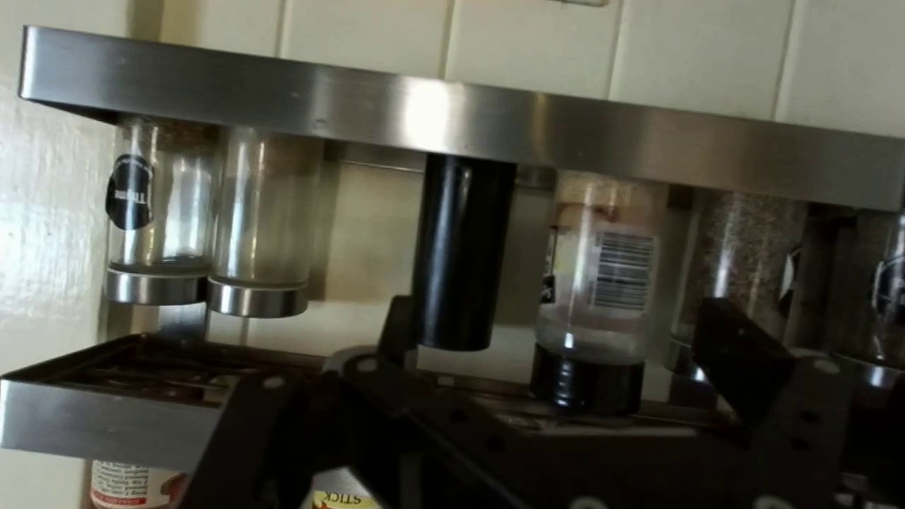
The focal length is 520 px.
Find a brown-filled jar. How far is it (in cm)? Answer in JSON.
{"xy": [738, 261], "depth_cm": 20.8}
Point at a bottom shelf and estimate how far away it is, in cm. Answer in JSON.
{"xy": [113, 420], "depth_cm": 18.7}
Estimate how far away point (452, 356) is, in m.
0.273
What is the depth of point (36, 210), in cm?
25.2
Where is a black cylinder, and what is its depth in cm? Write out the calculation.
Location: (462, 247)
Endpoints: (415, 248), (502, 259)
Apparent size = sqrt((502 - 415)^2 + (259 - 248)^2) = 88 px
True size ≈ 3.8 cm
Depth = focal length * true size / apparent size = 520 * 3.8 / 88 = 22.5 cm
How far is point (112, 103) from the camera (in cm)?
18.1
